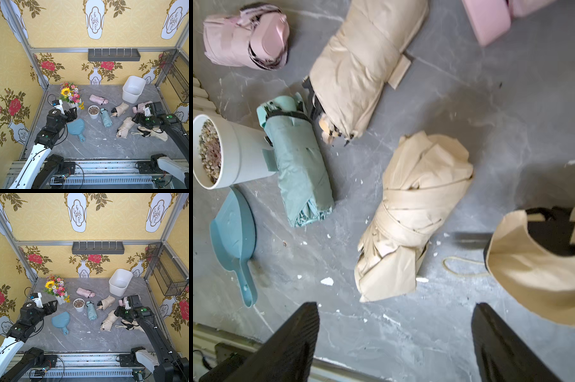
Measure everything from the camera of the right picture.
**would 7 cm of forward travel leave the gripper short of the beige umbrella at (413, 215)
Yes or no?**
Yes.

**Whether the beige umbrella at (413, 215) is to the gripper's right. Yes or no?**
Yes.

